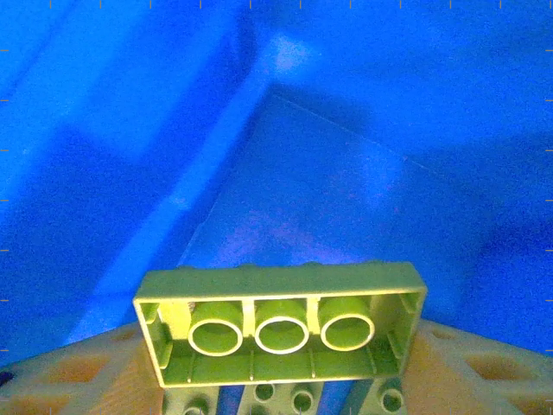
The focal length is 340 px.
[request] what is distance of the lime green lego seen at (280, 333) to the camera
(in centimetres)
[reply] 8.5 cm.
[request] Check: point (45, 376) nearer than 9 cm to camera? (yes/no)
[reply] Yes.
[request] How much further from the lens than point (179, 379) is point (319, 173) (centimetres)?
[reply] 8.0 cm.
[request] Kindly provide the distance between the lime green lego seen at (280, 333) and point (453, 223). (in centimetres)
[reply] 11.9 cm.
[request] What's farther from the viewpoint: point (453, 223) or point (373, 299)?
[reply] Point (453, 223).
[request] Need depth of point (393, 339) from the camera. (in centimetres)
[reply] 8.6 cm.
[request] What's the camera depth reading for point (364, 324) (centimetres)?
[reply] 8.3 cm.
